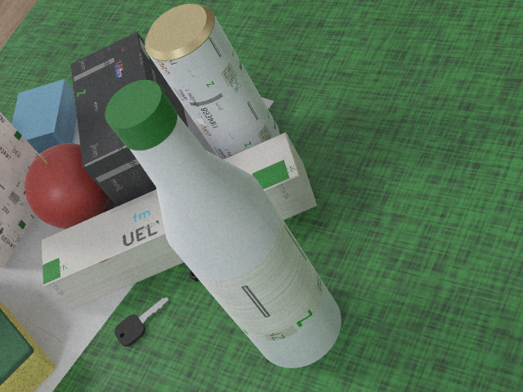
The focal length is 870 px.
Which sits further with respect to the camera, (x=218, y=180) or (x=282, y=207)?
(x=282, y=207)

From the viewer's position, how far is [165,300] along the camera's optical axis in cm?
63.4

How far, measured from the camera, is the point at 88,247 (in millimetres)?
643

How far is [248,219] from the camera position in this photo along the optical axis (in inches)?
18.11

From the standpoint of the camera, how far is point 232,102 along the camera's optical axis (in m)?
0.625

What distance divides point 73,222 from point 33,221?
74mm

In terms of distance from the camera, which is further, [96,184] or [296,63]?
[296,63]

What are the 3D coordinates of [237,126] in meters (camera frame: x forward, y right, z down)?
(0.641, -0.018, -0.051)

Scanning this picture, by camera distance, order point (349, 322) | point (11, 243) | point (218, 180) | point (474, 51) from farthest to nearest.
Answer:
point (11, 243)
point (474, 51)
point (349, 322)
point (218, 180)

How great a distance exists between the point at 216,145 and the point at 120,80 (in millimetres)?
92

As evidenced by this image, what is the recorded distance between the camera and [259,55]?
75.7 centimetres

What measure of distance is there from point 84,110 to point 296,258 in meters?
0.249

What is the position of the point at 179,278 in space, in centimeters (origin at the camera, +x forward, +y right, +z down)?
(64.6, -6.1, 6.1)

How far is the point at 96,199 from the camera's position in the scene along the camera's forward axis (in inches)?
26.83

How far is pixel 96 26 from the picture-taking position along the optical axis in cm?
87.6

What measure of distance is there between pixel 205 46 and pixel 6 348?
256 mm

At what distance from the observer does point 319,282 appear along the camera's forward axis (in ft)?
1.781

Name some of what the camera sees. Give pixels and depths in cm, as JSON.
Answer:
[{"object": "can", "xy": [209, 79], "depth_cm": 60.3}, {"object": "key", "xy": [136, 325], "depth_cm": 63.1}]
